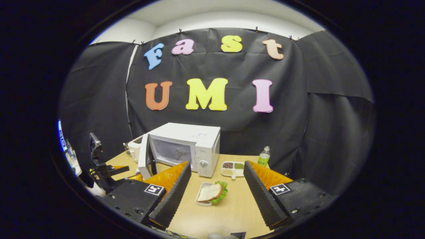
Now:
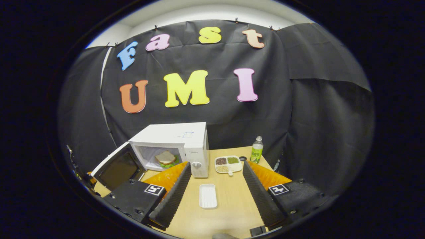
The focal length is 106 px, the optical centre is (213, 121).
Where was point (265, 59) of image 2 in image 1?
[284, 71]
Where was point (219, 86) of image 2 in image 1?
[237, 95]
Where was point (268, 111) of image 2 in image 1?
[282, 123]
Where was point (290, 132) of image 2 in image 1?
[301, 147]
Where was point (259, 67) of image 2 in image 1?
[277, 79]
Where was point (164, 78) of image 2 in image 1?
[188, 82]
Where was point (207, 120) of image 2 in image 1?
[222, 126]
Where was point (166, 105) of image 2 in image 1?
[187, 107]
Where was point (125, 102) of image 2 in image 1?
[148, 99]
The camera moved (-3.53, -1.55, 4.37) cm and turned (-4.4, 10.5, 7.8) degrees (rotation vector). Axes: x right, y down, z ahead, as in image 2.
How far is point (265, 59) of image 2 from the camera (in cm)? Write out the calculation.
Same point in image 1: (284, 71)
Lens distortion: too large to triangulate
Depth by eye ≈ 65.0 cm
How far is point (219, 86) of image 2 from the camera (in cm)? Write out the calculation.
Same point in image 1: (237, 95)
Lens distortion: too large to triangulate
Depth by eye ≈ 76.9 cm
